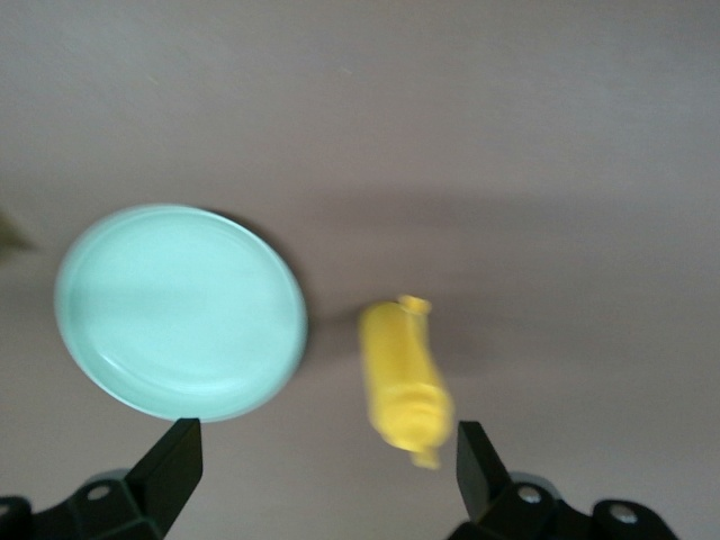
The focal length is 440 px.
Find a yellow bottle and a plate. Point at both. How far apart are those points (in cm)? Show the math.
Yellow bottle: at (408, 398), depth ≈ 27.3 cm
Plate: at (181, 314), depth ≈ 38.7 cm
Difference across the image ≈ 19.5 cm
Depth difference = 38.7 − 27.3 = 11.4 cm
Total distance = √(difference across the image² + depth difference²) = √(19.5² + 11.4²) = 22.6 cm
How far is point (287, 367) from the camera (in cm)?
39.7
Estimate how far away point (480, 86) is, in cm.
35.2
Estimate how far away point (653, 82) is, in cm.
36.2
